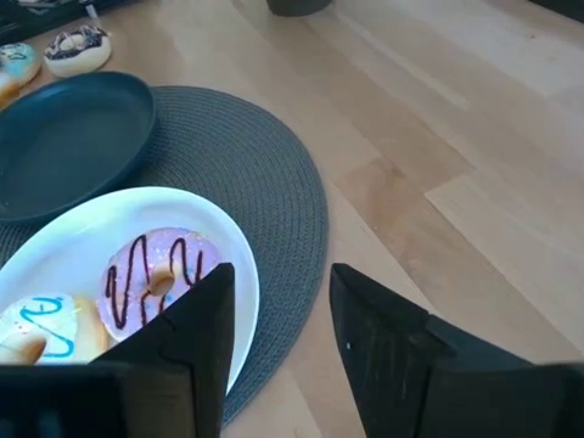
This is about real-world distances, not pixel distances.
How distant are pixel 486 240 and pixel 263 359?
16.6 centimetres

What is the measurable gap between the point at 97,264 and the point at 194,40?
324 millimetres

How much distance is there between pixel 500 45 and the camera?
0.395 m

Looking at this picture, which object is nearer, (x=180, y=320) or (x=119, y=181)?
(x=180, y=320)

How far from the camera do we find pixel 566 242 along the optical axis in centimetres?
26.8

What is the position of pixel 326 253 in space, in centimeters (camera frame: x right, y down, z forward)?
(2.3, 2.4, 27.5)

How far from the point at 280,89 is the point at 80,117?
20.8cm

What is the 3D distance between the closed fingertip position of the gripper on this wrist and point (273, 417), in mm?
141

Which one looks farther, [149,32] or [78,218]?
[149,32]

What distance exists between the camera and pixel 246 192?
1.029 ft

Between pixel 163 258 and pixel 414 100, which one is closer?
pixel 163 258

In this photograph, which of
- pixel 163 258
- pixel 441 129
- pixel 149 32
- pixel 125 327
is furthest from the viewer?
pixel 149 32

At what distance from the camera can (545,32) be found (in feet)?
1.306

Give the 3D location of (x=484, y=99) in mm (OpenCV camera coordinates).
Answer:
(164, -103, 354)

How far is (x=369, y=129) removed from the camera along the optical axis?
0.347m

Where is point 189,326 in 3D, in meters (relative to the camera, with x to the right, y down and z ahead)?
(-0.018, 0.019, 0.067)

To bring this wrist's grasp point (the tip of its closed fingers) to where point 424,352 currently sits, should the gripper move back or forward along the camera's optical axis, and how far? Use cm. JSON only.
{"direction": "back", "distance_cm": 4.4}

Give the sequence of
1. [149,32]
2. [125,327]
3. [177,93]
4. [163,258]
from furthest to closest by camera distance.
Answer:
[149,32]
[177,93]
[163,258]
[125,327]

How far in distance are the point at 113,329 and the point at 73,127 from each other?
0.840ft

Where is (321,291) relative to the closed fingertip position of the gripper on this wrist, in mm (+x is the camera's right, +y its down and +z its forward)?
(19, 28, 148)

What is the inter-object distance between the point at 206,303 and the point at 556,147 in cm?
32.8

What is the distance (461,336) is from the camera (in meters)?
0.069

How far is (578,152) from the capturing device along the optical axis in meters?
0.310

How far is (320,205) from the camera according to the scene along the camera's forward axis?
0.981ft

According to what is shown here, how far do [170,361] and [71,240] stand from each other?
0.276m

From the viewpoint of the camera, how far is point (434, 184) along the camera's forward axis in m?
0.305

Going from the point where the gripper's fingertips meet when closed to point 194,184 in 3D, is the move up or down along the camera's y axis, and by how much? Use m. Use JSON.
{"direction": "up", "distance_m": 0.048}
